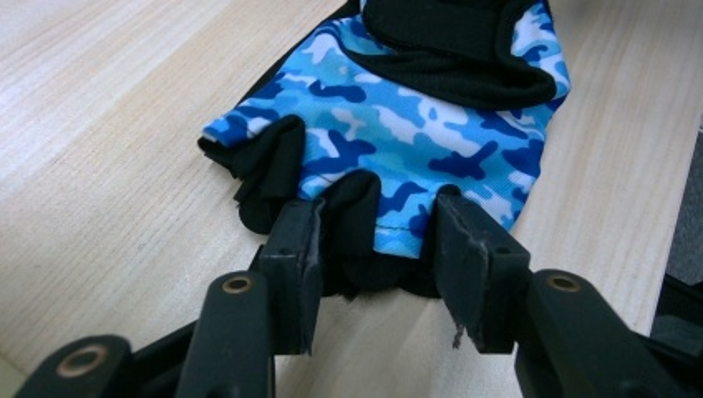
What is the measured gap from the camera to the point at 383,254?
3.58 inches

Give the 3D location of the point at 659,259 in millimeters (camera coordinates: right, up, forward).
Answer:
(102, -20, 119)

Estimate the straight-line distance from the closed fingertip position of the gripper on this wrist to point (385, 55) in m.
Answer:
0.055

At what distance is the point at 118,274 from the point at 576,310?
0.382ft

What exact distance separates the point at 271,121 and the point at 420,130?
4.3 cm

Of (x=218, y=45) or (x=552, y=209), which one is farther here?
(x=218, y=45)

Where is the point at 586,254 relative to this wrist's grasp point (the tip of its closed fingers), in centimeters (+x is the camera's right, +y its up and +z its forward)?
(6.8, -1.1, 0.5)

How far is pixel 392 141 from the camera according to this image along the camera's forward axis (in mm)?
107

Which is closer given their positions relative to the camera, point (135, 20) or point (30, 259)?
point (30, 259)

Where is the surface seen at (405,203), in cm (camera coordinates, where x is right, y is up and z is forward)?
(1.4, -0.1, 9.2)

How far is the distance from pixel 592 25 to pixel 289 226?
0.564 feet

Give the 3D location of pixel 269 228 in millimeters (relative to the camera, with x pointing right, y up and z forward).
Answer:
(-22, -8, 97)

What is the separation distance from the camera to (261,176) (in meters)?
0.094

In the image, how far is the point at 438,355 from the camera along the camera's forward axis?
10.3cm

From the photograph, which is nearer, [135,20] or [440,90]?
[440,90]

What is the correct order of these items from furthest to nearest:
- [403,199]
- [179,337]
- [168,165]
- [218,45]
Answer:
[218,45] > [168,165] > [403,199] > [179,337]

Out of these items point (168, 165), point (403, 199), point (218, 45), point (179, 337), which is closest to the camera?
point (179, 337)

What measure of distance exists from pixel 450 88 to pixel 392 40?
2.5cm

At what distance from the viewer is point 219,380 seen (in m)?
0.047

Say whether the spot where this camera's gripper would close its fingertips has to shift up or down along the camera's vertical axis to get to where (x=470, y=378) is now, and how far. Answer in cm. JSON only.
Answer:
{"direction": "down", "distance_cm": 4.3}

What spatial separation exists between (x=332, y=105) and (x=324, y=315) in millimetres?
62

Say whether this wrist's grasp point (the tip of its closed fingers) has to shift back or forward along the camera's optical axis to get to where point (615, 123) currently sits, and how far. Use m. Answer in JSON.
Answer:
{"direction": "forward", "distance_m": 0.027}

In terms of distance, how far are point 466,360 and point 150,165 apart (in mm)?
118

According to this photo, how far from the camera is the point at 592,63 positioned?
0.503 feet

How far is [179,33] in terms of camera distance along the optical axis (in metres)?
0.146

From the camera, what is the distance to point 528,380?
0.067 metres

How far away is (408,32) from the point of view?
0.115m
